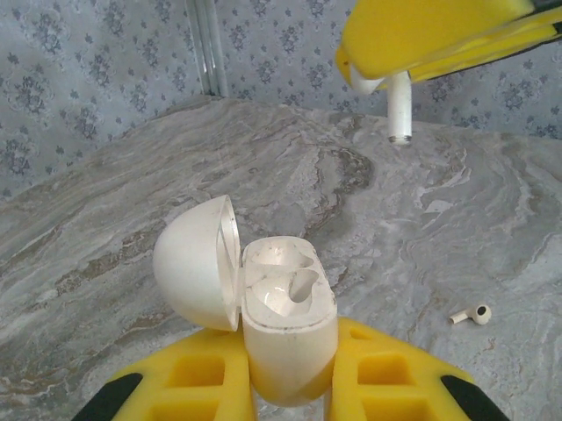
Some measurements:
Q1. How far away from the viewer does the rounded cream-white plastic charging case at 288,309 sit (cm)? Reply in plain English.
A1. In this image, the depth of the rounded cream-white plastic charging case at 288,309 is roughly 7.0 cm.

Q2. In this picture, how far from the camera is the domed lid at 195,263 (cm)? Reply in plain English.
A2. The camera sees the domed lid at 195,263 at a depth of 6.6 cm.

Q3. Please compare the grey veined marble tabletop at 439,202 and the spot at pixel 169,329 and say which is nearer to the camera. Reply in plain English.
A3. From the camera's viewpoint, the closer of the grey veined marble tabletop at 439,202 and the spot at pixel 169,329 is the spot at pixel 169,329.

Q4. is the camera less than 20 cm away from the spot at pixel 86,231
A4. no

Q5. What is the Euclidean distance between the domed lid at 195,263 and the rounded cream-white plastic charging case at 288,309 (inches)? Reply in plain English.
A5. Measured point to point, the domed lid at 195,263 and the rounded cream-white plastic charging case at 288,309 are 0.8 in apart.

